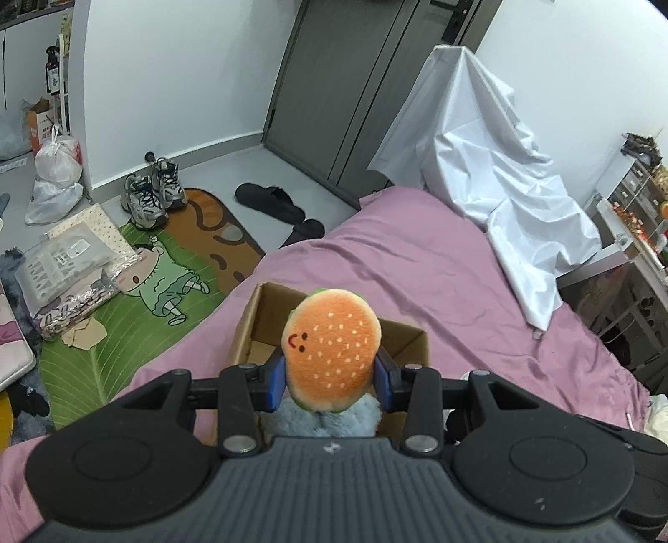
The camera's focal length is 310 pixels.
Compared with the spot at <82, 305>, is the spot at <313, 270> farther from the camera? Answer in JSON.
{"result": false}
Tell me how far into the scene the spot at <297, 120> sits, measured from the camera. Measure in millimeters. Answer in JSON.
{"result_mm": 1276}
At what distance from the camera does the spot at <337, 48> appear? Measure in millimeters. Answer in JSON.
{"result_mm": 988}
